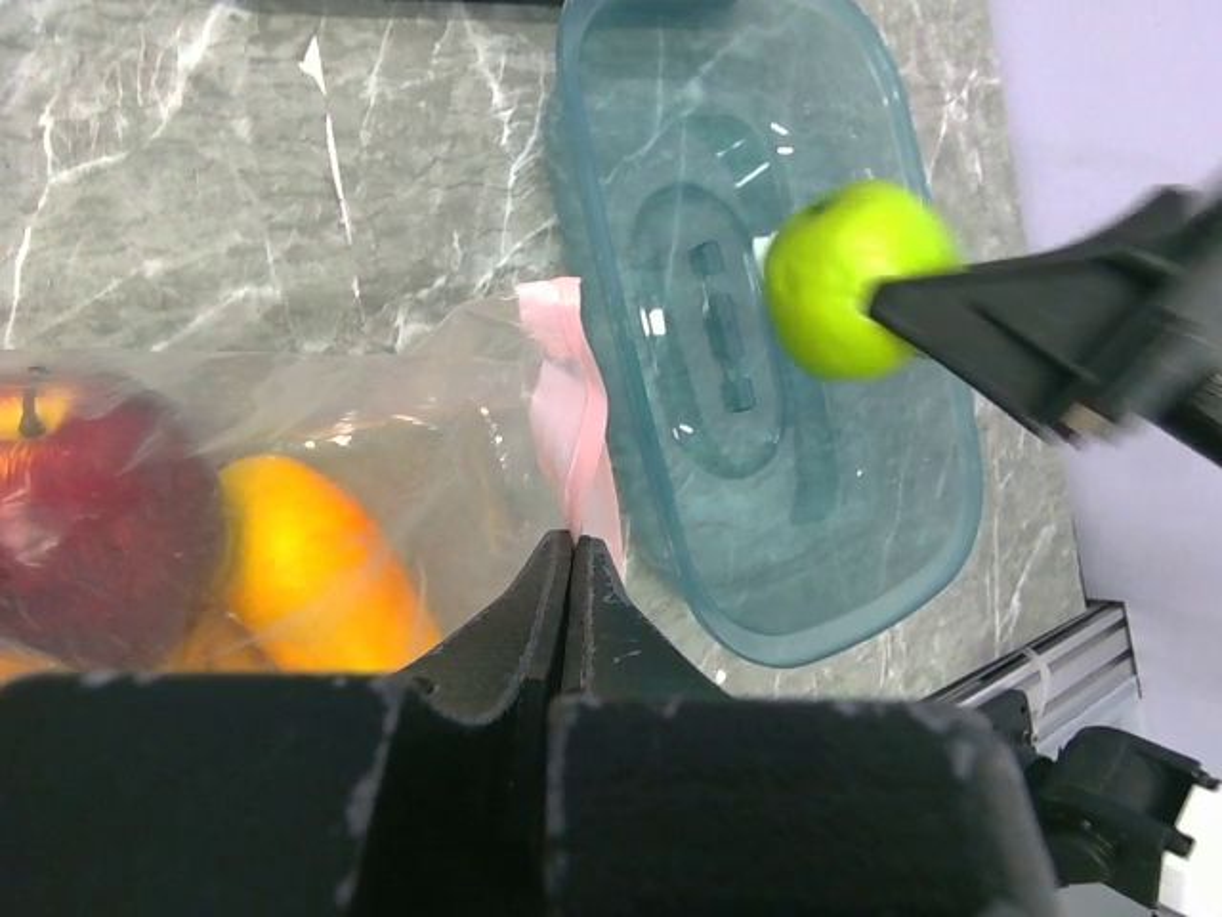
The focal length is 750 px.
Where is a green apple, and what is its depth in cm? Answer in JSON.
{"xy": [871, 234], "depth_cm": 27.2}
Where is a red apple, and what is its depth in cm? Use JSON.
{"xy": [111, 511], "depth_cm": 22.5}
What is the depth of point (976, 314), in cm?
25.9
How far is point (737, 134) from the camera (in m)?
0.484
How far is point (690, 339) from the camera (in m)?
0.449
